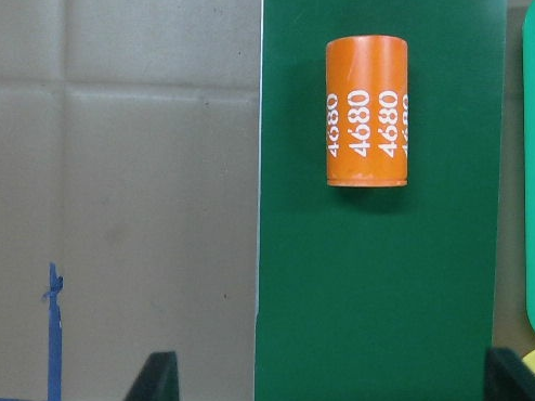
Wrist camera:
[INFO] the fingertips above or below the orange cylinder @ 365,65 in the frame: below
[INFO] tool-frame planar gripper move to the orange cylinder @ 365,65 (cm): 3 right / 11 up
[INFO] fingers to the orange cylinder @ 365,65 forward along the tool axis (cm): 12
